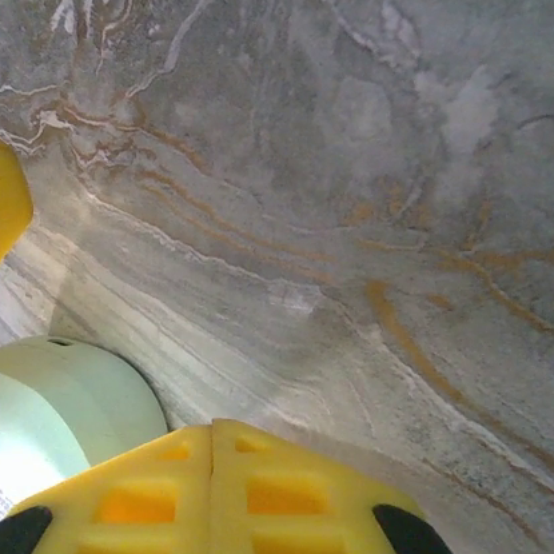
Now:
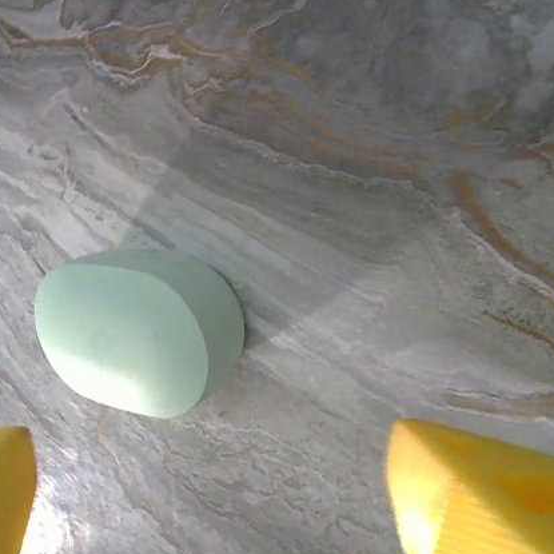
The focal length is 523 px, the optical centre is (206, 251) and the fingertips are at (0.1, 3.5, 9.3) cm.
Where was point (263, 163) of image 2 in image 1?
[162, 251]
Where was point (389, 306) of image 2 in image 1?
[312, 433]
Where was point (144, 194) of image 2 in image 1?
[62, 274]
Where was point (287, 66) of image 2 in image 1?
[169, 137]
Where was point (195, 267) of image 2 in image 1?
[105, 367]
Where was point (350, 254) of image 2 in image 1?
[263, 366]
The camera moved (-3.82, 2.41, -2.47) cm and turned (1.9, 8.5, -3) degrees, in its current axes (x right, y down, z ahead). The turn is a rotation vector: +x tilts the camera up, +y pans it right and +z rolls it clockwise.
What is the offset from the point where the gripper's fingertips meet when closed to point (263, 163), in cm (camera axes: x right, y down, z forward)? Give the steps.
Match in image 1: (162, 251)
Lens distortion: small
With the camera's turn undone = (162, 251) rotated by (-1.9, -8.5, 3) degrees = (82, 264)
Disparity in x = 82 - 263 = -181 px
Pixels from centre = 82 - 206 = -124 px
Depth = (focal length * move right - pixels from centre * move ahead) / disparity = (523 * (-3.82) - (-124) * (-2.47)) / (-181) = (-1997.86 - 306.28) / (-181) = -2304.14 / (-181) = 12.7 cm
Right of the camera = (x - centre x) * depth / focal length = (263 - 206) * 12.7 / 523 = 1.4 cm
Down from the camera = (y - centre y) * depth / focal length = (163 - 251) * 12.7 / 523 = -2.1 cm
Offset = (right, down, depth) - fingertips = (1.4, -2.1, 12.7) - (0.1, 3.5, 9.3) = (1.3, -5.6, 3.4) cm
If I closed now, would that point be between the fingertips? no
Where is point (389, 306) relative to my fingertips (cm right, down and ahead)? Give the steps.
Match in image 1: (312, 433)
Lens distortion: small
With the camera's turn undone = (312, 433) rotated by (-1.9, -8.5, 3) degrees = (224, 453)
Disparity in x = 224 - 389 = -165 px
Pixels from centre = 224 - 206 = 18 px
Depth = (focal length * move right - pixels from centre * move ahead) / disparity = (523 * (-3.82) - 18 * (-2.47)) / (-165) = (-1997.86 - (-44.46)) / (-165) = -1953.4 / (-165) = 11.8 cm
Right of the camera = (x - centre x) * depth / focal length = (389 - 206) * 11.8 / 523 = 4.1 cm
Down from the camera = (y - centre y) * depth / focal length = (306 - 251) * 11.8 / 523 = 1.2 cm
Offset = (right, down, depth) - fingertips = (4.1, 1.2, 11.8) - (0.1, 3.5, 9.3) = (4.0, -2.3, 2.5) cm
If I closed now, would that point be between the fingertips? no
